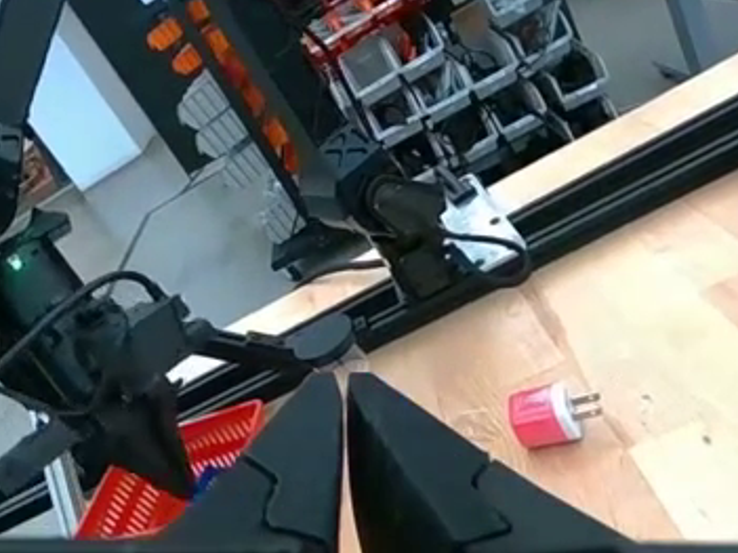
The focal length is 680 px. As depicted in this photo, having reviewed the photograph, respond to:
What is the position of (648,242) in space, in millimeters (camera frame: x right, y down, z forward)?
(209, -25, 552)

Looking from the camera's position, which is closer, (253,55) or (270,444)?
(270,444)

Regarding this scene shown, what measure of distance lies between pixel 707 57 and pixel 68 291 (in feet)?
8.71

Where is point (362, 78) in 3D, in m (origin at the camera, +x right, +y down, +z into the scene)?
(-0.028, -0.647, 2.262)

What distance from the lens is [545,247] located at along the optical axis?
0.59 meters

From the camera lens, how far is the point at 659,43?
301.8 centimetres

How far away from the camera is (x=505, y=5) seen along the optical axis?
2.11 metres

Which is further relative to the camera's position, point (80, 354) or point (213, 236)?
point (213, 236)

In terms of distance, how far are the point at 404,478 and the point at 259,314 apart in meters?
0.70

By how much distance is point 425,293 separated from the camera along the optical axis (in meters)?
0.60

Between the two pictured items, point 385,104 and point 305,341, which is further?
point 385,104

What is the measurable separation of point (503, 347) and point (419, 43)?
187.2 cm

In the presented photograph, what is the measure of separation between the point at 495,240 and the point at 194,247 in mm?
3288

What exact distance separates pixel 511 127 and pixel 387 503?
2355 millimetres

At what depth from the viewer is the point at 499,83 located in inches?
89.20

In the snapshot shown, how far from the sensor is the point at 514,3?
2.11m

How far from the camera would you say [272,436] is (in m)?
0.08

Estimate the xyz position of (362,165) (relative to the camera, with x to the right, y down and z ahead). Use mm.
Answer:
(-7, -87, 538)

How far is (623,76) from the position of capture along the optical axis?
2911 millimetres

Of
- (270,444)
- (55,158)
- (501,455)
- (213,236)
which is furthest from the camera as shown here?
(55,158)

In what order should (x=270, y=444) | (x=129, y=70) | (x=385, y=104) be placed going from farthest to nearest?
1. (x=129, y=70)
2. (x=385, y=104)
3. (x=270, y=444)

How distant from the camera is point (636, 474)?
0.39 metres

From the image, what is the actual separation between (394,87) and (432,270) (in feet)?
5.72
